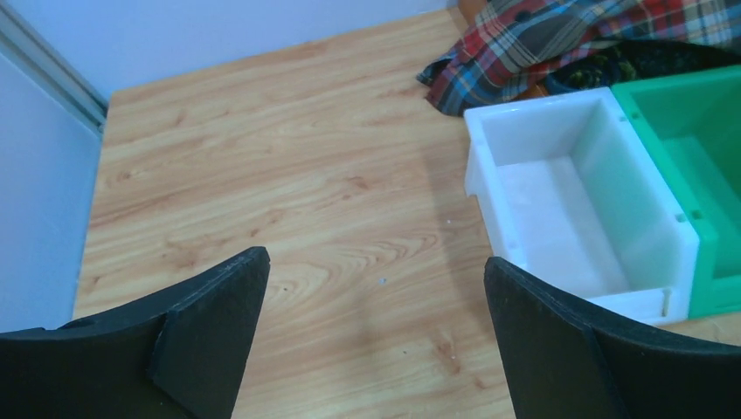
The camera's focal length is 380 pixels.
For the white plastic bin at (587,224), what's the left/right correction for the gripper? Reply in plain English.

0.185 m to the right, approximately.

Relative to the hand, does the green plastic bin at (682,108) fall on the left or right? Reply in plain English.

Pretty sure it's right.

Quick check: fingertips to the white plastic bin at (587,224), along the approach axis, how far? Reply in plain English.

Close to 0.127 m.

